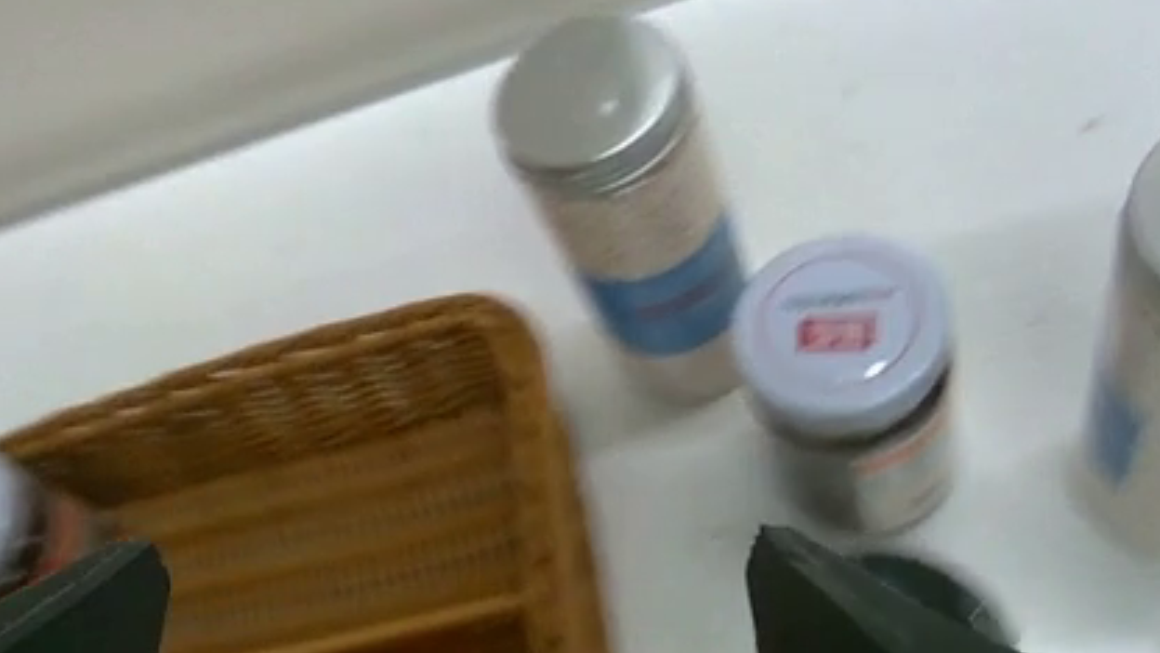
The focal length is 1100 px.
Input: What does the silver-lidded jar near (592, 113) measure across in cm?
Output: 5.3 cm
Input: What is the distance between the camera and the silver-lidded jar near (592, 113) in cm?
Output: 31.5 cm
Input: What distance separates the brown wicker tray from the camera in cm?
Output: 45.7 cm
